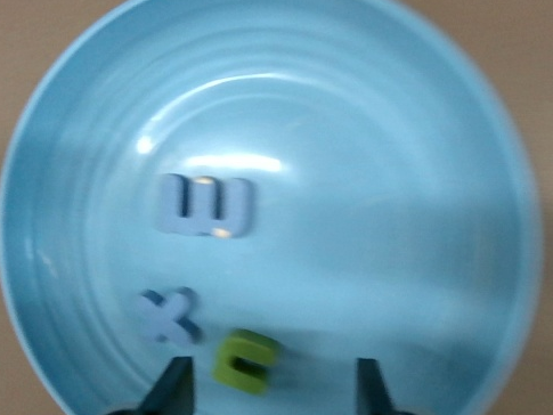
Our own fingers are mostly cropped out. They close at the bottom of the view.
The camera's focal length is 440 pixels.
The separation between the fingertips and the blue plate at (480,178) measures one hundred ten millimetres.
